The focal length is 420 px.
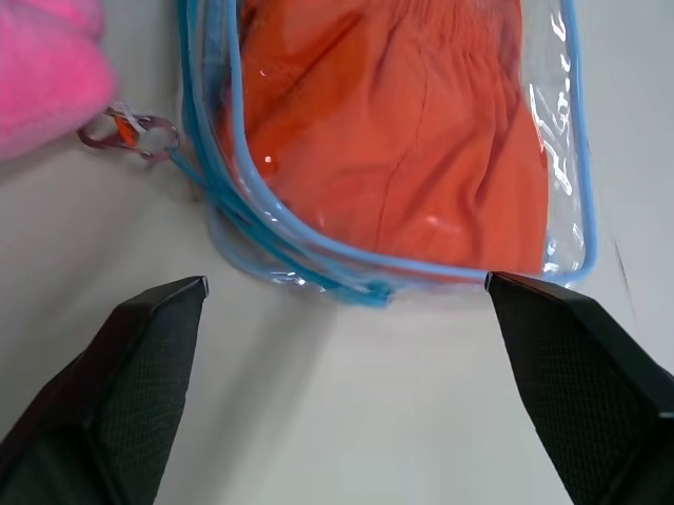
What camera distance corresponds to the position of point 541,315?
78 mm

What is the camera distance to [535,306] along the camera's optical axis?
81 millimetres

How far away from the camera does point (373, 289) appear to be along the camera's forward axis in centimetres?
16.3

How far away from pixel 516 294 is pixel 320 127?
7.6cm

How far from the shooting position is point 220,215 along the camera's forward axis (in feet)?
0.47

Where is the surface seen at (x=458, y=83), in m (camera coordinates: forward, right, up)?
(0.172, 0.053, 0.070)

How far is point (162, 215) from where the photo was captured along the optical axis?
0.443ft

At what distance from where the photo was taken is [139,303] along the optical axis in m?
0.07

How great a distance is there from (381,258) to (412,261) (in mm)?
13

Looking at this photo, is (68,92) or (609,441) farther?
(68,92)

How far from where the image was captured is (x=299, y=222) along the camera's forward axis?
5.10 inches

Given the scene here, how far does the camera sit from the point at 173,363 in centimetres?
7.9

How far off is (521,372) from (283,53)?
11.4 cm

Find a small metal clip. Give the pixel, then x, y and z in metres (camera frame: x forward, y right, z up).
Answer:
[131,137], at (0.131, -0.064, 0.037)

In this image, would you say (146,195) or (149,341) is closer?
(149,341)

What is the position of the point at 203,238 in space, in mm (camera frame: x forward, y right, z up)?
(141, -43, 5)

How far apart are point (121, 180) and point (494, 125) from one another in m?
0.15

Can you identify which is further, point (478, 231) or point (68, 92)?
point (478, 231)
